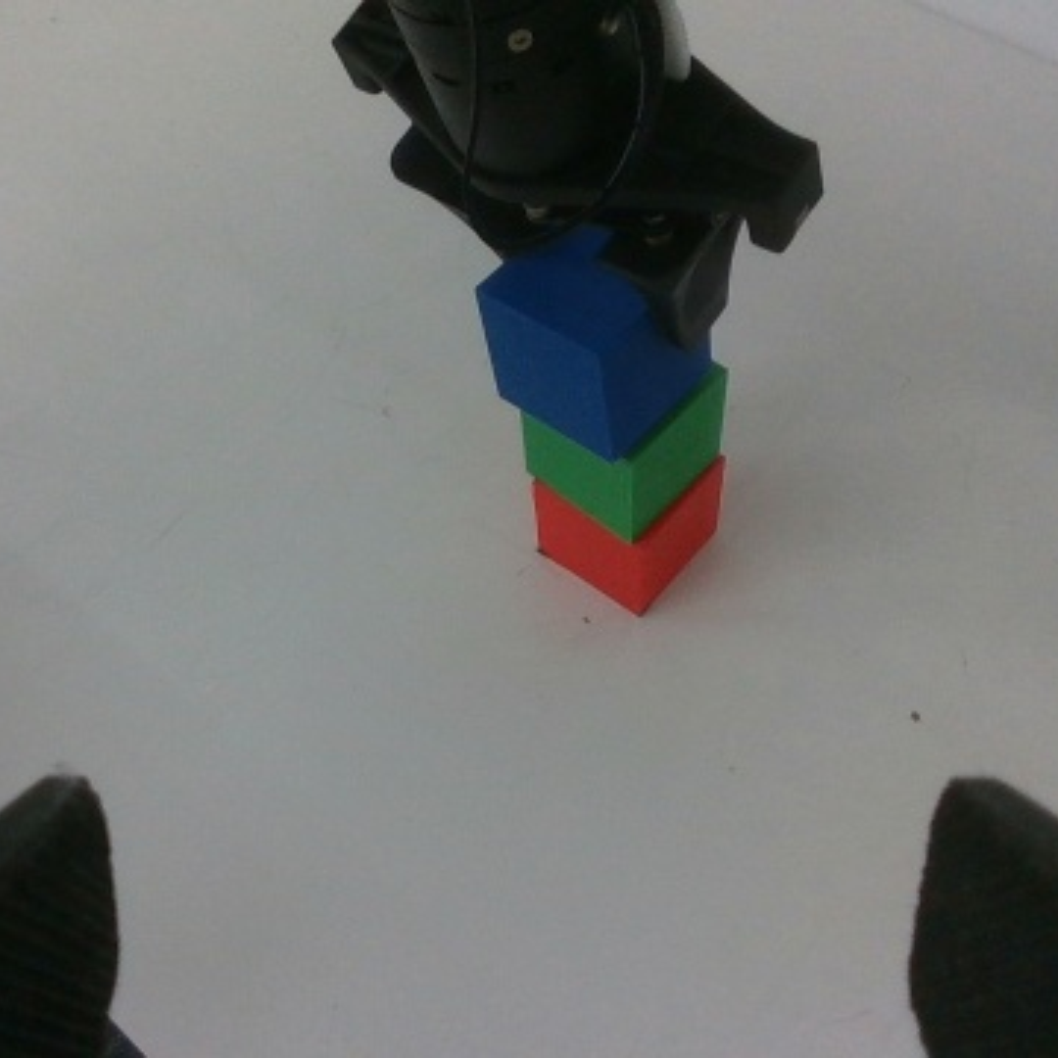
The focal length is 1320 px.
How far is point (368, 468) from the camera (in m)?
0.547
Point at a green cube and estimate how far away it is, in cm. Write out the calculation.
Pixel: (621, 489)
Edges: (550, 485), (717, 441)
Size in pixels = sqrt((717 - 550)**2 + (485 - 441)**2) = 173 px
Real size ~ 5.9 cm
Distance from the camera = focal length * real size / size in pixels = 1320 * 5.9 / 173 = 45.0 cm
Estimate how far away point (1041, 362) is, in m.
0.550
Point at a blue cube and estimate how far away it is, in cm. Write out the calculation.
Pixel: (595, 371)
Edges: (505, 262), (654, 424)
Size in pixels = sqrt((654 - 505)**2 + (424 - 262)**2) = 220 px
Real size ~ 6.9 cm
Distance from the camera = focal length * real size / size in pixels = 1320 * 6.9 / 220 = 41.4 cm
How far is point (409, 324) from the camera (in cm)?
58.9
